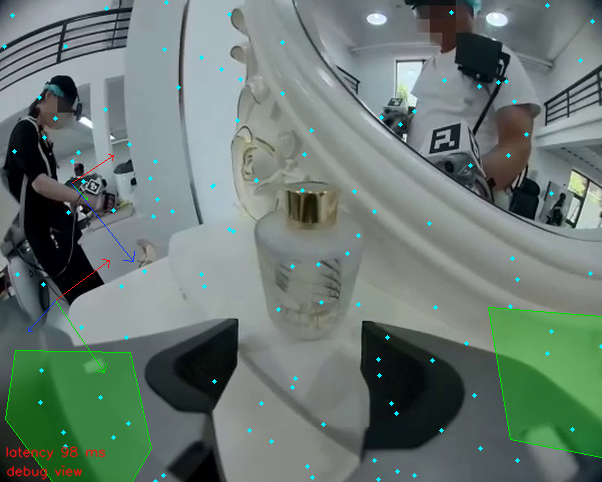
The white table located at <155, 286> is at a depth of 29.1cm.
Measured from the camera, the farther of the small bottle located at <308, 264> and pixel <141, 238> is pixel <141, 238>.
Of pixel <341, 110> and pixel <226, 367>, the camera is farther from pixel <341, 110>.
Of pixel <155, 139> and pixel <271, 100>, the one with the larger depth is pixel <155, 139>.
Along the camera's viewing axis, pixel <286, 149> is 16.2cm out.
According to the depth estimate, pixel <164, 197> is 71.4cm from the camera.
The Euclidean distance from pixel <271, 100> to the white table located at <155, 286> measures 39.5cm.
